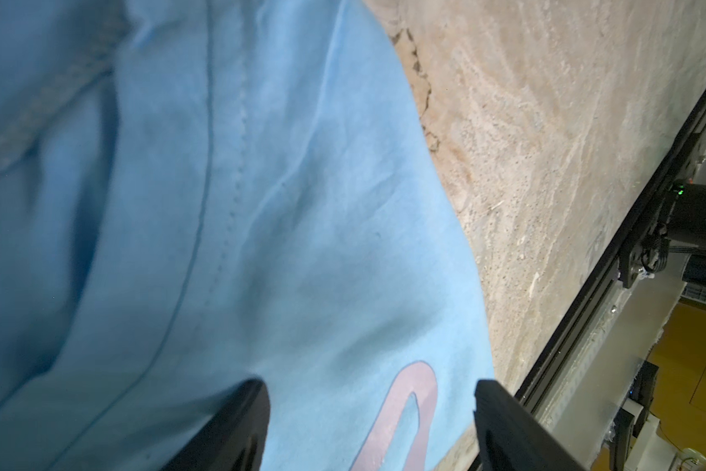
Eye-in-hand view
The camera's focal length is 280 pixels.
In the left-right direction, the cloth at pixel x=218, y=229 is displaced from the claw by 0.041 m left.
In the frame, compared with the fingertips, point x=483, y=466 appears lower.
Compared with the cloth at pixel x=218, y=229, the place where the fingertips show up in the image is lower.
